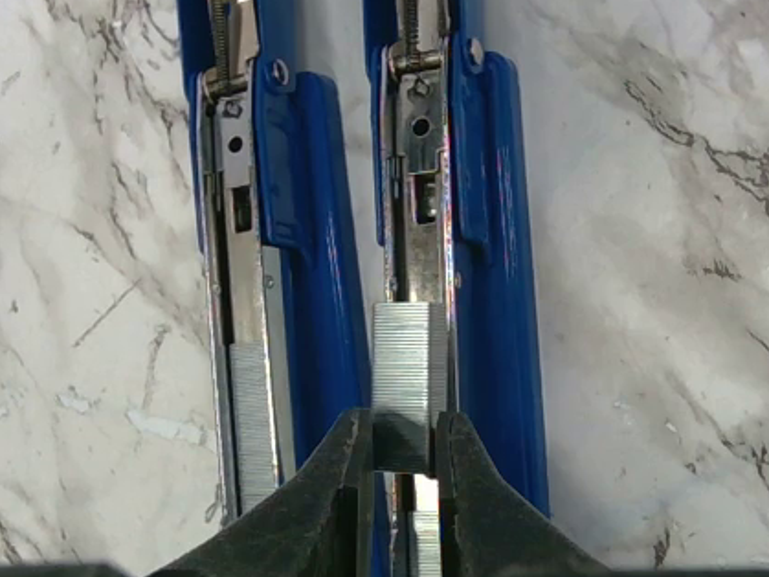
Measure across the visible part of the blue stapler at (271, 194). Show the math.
Actual size: about 3.8 cm
Endpoints: (195, 202), (347, 188)
Size in pixels = sqrt((347 - 195)^2 + (202 - 188)^2) = 153 px
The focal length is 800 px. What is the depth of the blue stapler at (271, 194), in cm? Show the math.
Distance = focal length * actual size / size in pixels = 800 * 3.8 / 153 = 19.9 cm
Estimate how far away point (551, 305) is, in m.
0.189
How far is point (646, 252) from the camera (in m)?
0.182
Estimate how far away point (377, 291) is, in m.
0.205
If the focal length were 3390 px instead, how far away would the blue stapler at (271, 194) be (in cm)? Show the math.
Distance = focal length * actual size / size in pixels = 3390 * 3.8 / 153 = 84.2 cm
